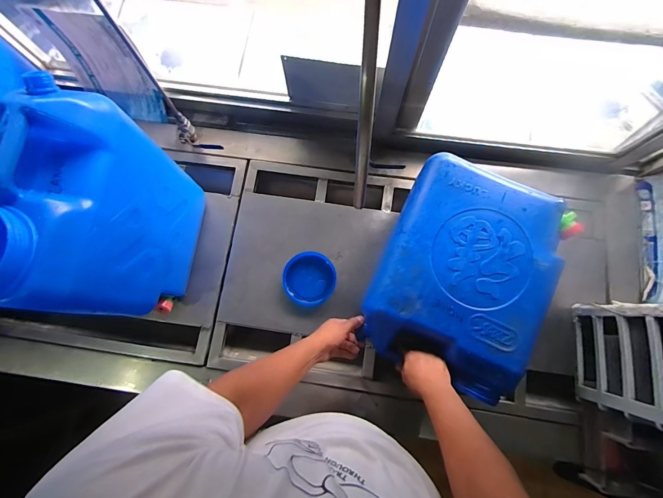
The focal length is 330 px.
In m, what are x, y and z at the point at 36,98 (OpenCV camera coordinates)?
(-0.396, -0.202, 0.442)

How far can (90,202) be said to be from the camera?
1.573 feet

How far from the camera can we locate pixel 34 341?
80.4 centimetres

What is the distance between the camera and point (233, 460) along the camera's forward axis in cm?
26.2

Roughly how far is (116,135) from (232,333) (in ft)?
1.649

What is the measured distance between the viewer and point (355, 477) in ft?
1.207

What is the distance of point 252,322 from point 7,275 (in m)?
0.472

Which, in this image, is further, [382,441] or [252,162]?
[252,162]

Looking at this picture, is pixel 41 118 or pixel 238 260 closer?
pixel 41 118

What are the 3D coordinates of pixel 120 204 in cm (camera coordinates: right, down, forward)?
(-33.2, -7.0, 51.8)

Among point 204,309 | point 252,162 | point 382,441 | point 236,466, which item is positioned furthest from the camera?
point 252,162

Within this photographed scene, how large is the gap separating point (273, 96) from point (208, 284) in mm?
507

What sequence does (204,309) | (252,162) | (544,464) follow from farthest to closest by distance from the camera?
(544,464), (252,162), (204,309)

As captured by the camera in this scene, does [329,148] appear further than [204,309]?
Yes

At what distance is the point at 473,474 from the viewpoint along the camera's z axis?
1.333ft

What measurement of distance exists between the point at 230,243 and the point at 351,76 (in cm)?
50.2

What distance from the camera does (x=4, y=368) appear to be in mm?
760

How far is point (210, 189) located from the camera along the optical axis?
86.0 centimetres

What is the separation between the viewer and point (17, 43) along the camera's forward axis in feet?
2.691

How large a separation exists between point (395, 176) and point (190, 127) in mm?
547

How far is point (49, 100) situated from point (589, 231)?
1135 millimetres

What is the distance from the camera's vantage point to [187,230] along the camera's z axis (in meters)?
0.746

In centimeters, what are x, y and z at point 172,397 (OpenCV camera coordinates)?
(-16.8, 15.7, 35.0)
